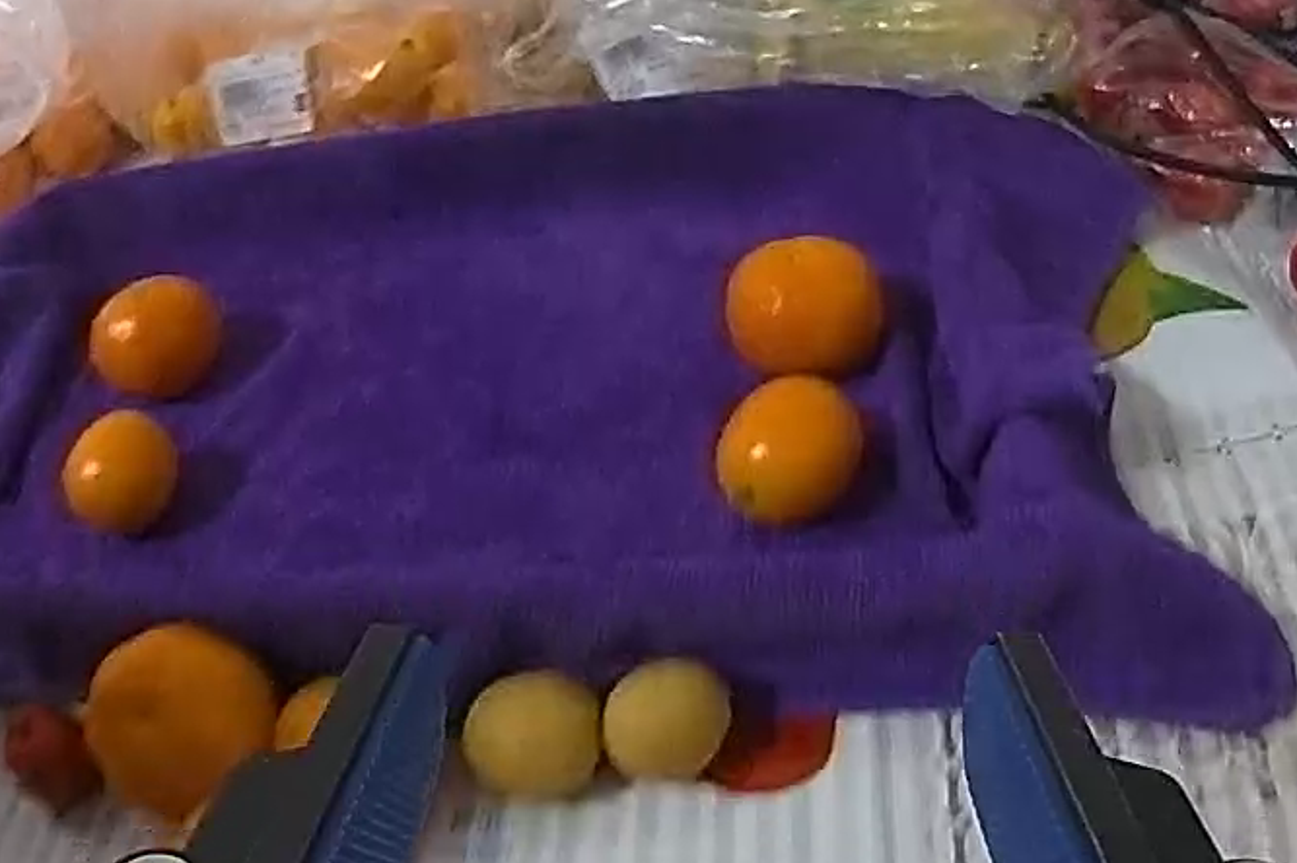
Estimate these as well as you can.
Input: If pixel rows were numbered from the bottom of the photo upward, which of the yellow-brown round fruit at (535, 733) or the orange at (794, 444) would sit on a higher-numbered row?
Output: the orange
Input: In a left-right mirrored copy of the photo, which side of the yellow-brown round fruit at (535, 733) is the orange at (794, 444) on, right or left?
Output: left
